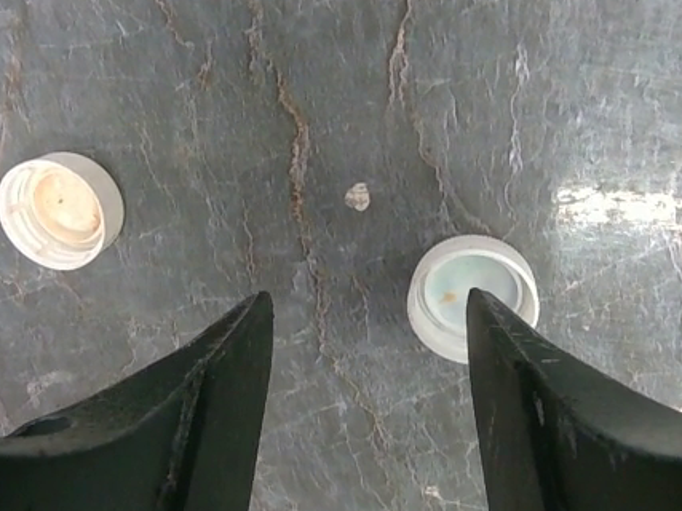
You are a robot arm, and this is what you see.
Depth ordering question: the spot at pixel [154, 227] in front of the spot at pixel [650, 16] relative to the camera? Reply YES or NO.
NO
Determine the distance from the spot at pixel [650, 16] to the spot at pixel [154, 227]. Report lengths in cm.
roughly 13.5 cm
The spot at pixel [665, 332] and the spot at pixel [401, 409]: which is further from the camera?
the spot at pixel [401, 409]
Compare the depth of the spot at pixel [553, 83] and the spot at pixel [331, 425]; which is closer to the camera?
the spot at pixel [553, 83]
Give me the depth of the spot at pixel [385, 123]. Report lengths in cm.
roughly 15.2 cm
